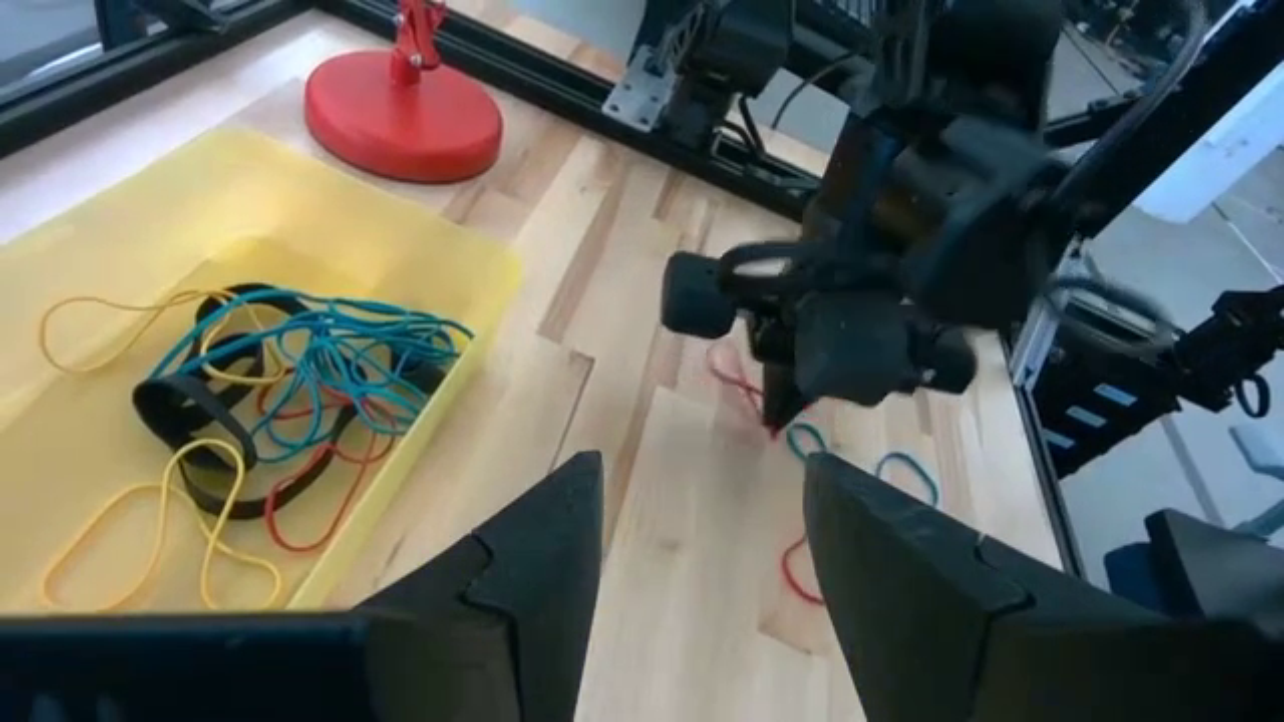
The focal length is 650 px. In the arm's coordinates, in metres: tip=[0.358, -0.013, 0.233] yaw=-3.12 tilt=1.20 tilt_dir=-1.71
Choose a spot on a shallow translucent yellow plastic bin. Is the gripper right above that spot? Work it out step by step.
Shallow translucent yellow plastic bin: pixel (237, 213)
Where the gripper would land: below the image
Offset right in the image ≈ -0.200 m
Offset up in the image ≈ 0.282 m
Image right, in the arm's axes = (cos(yaw), sin(yaw)) = (cos(-3.12), sin(-3.12)) = (-1.000, -0.022)
Image up, in the arm's axes = (-sin(yaw), cos(yaw)) = (0.022, -1.000)
Move = offset right × image right + offset up × image up = -0.200 × (-1.000, -0.022) + 0.282 × (0.022, -1.000) = (0.206, -0.278) m
Target = tip + move = (0.358, -0.013) + (0.206, -0.278) = (0.564, -0.291) m
Length of the move = √(0.206² + (-0.278)²) = 0.346 m
Lined up (within 0.02 m)? 0.346 ≥ 0.02, so no
